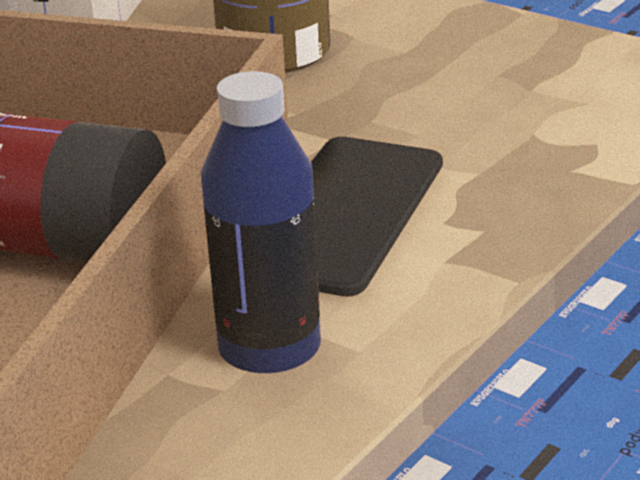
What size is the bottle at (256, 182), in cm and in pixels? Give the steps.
Actual size ≈ 15.1 cm
Endpoints: (250, 72), (268, 373)
Size in the image = √((268 − 250)² + (373 − 72)²) = 302 px
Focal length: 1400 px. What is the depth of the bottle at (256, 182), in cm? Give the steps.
Depth = focal length × actual size ÷ size in the image = 1400 × 15.1 ÷ 302 = 70.0 cm
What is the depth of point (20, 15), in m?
0.90
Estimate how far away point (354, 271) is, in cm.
75.4
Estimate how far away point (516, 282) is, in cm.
75.4
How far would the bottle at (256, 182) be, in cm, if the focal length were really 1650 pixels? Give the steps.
Depth = focal length × actual size ÷ size in the image = 1650 × 15.1 ÷ 302 = 82.5 cm
